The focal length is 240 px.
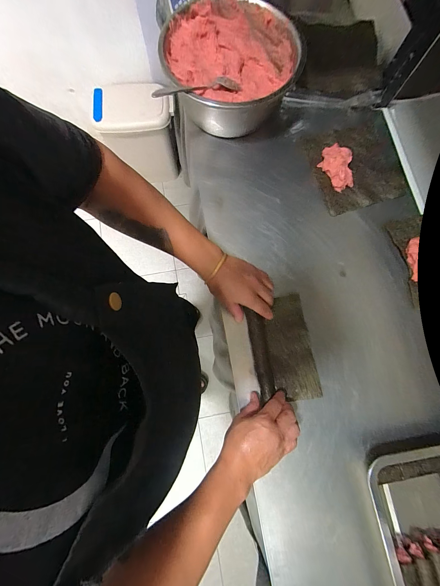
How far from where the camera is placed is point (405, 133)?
0.71 meters

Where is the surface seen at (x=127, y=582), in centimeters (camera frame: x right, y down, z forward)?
(-10.2, 31.7, 26.2)

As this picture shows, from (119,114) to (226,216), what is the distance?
967 millimetres

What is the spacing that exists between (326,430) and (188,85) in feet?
2.33

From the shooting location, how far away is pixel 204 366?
49.17 inches

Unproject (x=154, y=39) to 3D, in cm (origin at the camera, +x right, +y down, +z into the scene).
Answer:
(-23.8, -92.6, 87.3)

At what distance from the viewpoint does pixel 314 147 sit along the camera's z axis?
0.57 m

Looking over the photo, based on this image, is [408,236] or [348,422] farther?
[408,236]

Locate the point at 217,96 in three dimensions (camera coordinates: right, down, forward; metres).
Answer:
(-0.005, -0.388, 0.472)

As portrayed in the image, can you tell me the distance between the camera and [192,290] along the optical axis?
1320 mm

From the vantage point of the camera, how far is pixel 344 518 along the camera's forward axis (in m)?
0.42

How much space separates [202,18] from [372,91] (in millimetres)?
403

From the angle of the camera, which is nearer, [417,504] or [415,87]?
[417,504]

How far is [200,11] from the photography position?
1.626ft

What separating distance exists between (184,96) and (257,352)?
0.51m

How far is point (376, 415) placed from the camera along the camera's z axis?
45.4cm

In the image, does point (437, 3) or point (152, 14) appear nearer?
point (437, 3)

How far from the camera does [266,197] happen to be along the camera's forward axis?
1.801 feet

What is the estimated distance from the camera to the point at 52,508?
13.7cm

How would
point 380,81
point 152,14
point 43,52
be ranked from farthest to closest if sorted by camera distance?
1. point 43,52
2. point 152,14
3. point 380,81

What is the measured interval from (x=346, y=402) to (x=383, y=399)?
0.231 ft

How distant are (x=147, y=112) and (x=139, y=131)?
94mm

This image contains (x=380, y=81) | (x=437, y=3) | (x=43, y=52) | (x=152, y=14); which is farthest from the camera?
(x=43, y=52)
